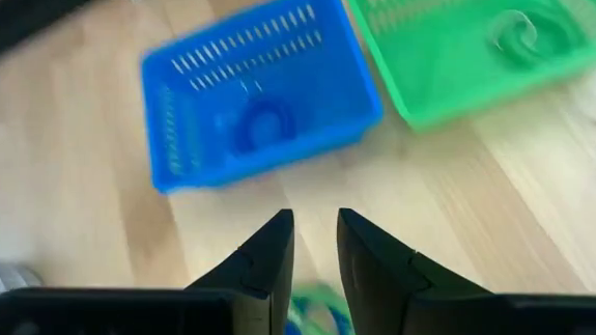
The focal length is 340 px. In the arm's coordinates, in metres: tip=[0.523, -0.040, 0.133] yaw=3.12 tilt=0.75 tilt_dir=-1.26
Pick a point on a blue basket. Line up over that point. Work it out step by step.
Blue basket: at (260, 94)
Going straight down, the gripper lands at: (357, 258)
Gap right in the picture ≈ -0.069 m
Gap up in the picture ≈ 0.133 m
Picture right, in the arm's axes = (cos(yaw), sin(yaw)) = (cos(3.12), sin(3.12)) = (-1.000, 0.022)
Picture up, in the arm's axes = (-sin(yaw), cos(yaw)) = (-0.022, -1.000)
Move = gap right · picture right + gap up · picture up = -0.069 · (-1.000, 0.022) + 0.133 · (-0.022, -1.000) = (0.066, -0.135) m
Goal = tip + move = (0.523, -0.040) + (0.066, -0.135) = (0.589, -0.175) m
Length of the move = √(0.066² + (-0.135)²) = 0.150 m
Lined up before the move (within 0.02 m)? 0.150 ≥ 0.02, so no
